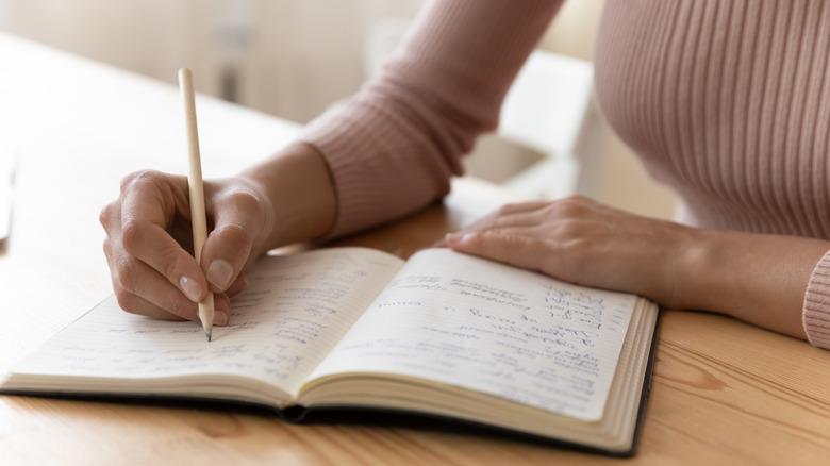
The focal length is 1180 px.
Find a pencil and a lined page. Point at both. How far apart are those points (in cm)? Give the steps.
Pencil: at (196, 192), depth ≈ 66.5 cm
Lined page: at (242, 347), depth ≈ 60.9 cm
Offset across the image ≈ 8.9 cm
Depth offset = 66.5 - 60.9 = 5.6 cm
Total distance = √(offset across the image² + depth offset²) = √(8.9² + 5.6²) = 10.5 cm
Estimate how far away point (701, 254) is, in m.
0.697
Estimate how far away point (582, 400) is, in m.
0.567
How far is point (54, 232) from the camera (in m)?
0.795
